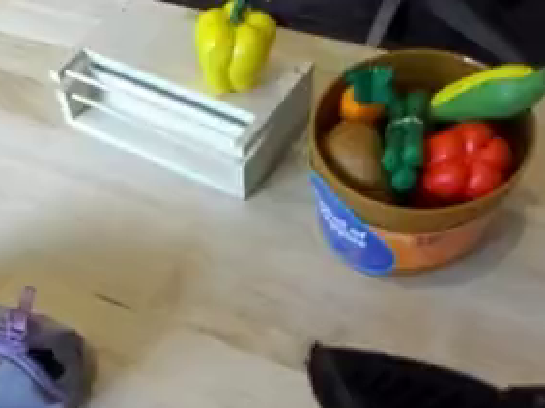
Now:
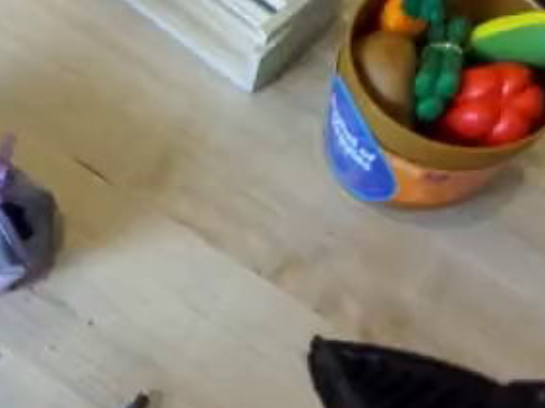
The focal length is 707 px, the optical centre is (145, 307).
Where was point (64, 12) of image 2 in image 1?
[65, 168]
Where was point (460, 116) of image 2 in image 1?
[434, 180]
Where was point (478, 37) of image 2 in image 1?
[435, 106]
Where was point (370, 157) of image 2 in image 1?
[361, 235]
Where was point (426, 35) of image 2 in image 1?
[386, 115]
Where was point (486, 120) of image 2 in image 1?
[459, 178]
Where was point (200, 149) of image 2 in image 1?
[207, 261]
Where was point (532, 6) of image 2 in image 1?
[478, 67]
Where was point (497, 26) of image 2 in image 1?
[449, 92]
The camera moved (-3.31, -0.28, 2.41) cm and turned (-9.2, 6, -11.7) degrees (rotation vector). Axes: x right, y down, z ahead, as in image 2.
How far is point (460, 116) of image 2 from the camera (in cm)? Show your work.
In image 1: (434, 180)
Lens distortion: small
Without the rotation = (434, 180) rotated by (9.2, -6, 11.7) degrees = (391, 121)
Disparity in x = 391 - 460 = -69 px
Pixels from centre = 391 - 145 = 246 px
Depth = (focal length · move right - pixels from centre · move ahead) / disparity = (707 · (-3.31) - 246 · 2.41) / (-69) = (-2340.17 - 592.86) / (-69) = -2933.03 / (-69) = 42.5 cm
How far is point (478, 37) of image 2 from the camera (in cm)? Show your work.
In image 1: (435, 106)
Lens distortion: small
Without the rotation = (435, 106) rotated by (9.2, -6, 11.7) degrees = (411, 46)
Disparity in x = 411 - 478 = -67 px
Pixels from centre = 411 - 145 = 266 px
Depth = (focal length · move right - pixels from centre · move ahead) / disparity = (707 · (-3.31) - 266 · 2.41) / (-67) = (-2340.17 - 641.06) / (-67) = -2981.23 / (-67) = 44.5 cm
